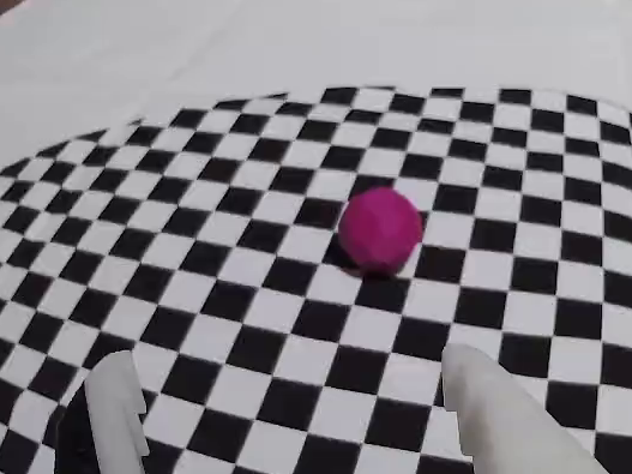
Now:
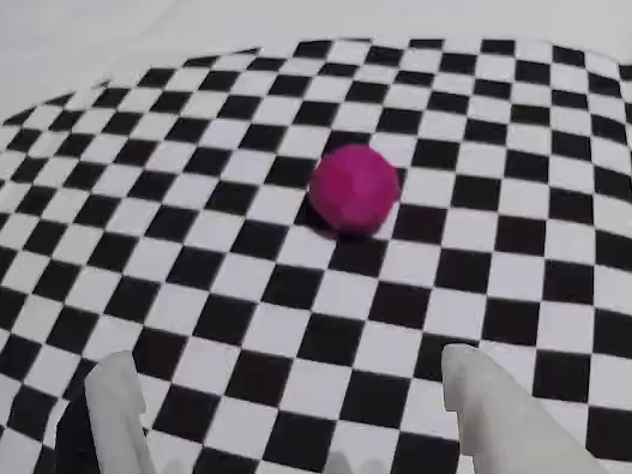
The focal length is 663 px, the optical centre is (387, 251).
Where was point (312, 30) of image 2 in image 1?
[337, 77]
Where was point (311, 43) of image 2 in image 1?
[337, 90]
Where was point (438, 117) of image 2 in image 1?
[458, 163]
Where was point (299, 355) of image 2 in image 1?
[327, 384]
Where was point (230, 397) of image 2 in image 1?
[261, 421]
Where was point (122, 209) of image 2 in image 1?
[157, 243]
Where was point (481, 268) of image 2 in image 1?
[497, 305]
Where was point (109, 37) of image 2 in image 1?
[140, 76]
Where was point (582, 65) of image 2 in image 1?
[594, 114]
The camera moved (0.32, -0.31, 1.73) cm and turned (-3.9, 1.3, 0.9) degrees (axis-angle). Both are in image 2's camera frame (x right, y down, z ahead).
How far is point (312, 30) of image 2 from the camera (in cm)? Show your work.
Match in image 1: (337, 77)
Lens distortion: too large to triangulate
Depth by eye ≈ 36.2 cm
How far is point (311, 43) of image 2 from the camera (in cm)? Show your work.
Match in image 1: (337, 90)
Lens distortion: too large to triangulate
Depth by eye ≈ 35.2 cm
